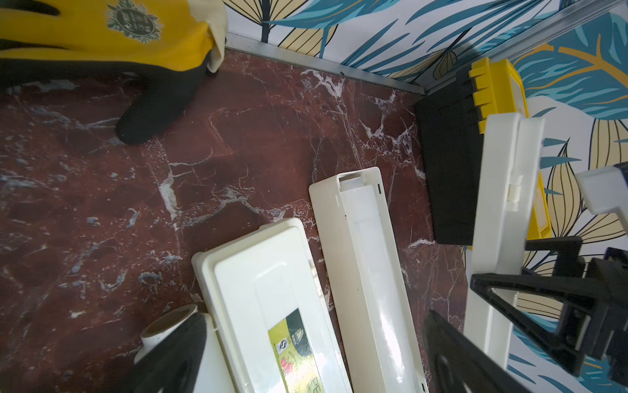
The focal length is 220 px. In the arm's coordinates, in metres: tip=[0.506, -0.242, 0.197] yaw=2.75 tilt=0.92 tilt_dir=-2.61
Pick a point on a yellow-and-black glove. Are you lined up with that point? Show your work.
Yellow-and-black glove: at (102, 41)
Going straight down, the gripper lands at: (243, 293)
Error right in the image: about -0.107 m
Error up in the image: about 0.186 m
Image right, in the arm's axes = (cos(yaw), sin(yaw)) = (cos(2.75), sin(2.75)) = (-0.924, 0.382)
Image up, in the arm's axes = (-sin(yaw), cos(yaw)) = (-0.382, -0.924)
Move = error right * image right + error up * image up = -0.107 * (-0.924, 0.382) + 0.186 * (-0.382, -0.924) = (0.028, -0.213) m
Goal = tip + move = (0.506, -0.242) + (0.028, -0.213) = (0.534, -0.455) m
Distance to move = sqrt(0.028^2 + (-0.213)^2) = 0.215 m
Lined up (within 0.02 m)? 0.215 >= 0.02, so no
